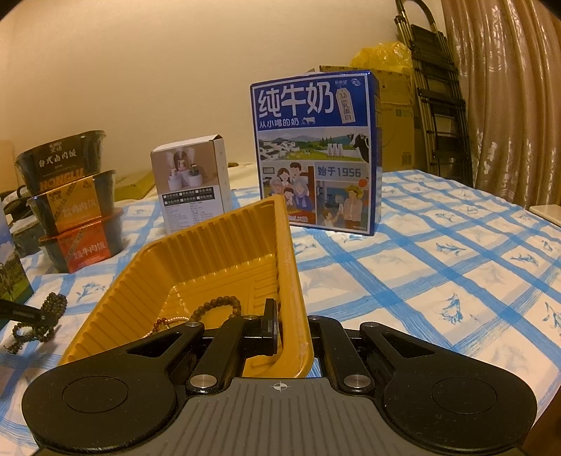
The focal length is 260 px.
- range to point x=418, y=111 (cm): 120.3
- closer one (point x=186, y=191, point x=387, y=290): point x=387, y=290
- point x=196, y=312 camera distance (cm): 25.0
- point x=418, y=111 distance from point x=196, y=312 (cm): 153.0
